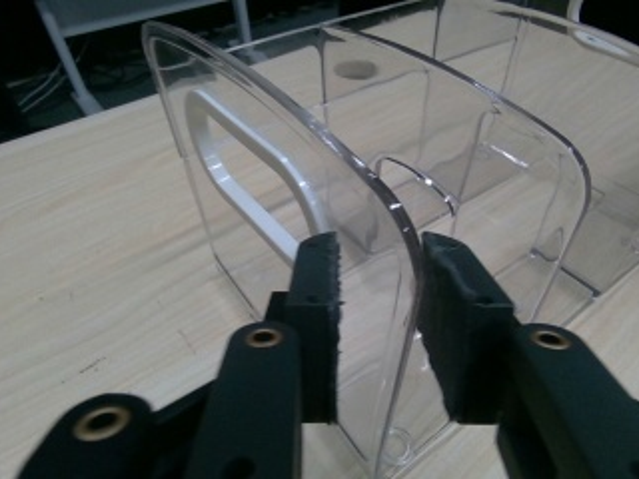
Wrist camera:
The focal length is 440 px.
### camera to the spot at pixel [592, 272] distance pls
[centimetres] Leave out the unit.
24.7

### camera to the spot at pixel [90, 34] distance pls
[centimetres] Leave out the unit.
197.3

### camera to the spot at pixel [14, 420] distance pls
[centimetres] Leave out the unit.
20.6

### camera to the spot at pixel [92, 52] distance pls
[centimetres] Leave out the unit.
199.5

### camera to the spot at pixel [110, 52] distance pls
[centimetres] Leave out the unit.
207.6

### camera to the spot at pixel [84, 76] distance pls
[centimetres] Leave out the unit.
196.6

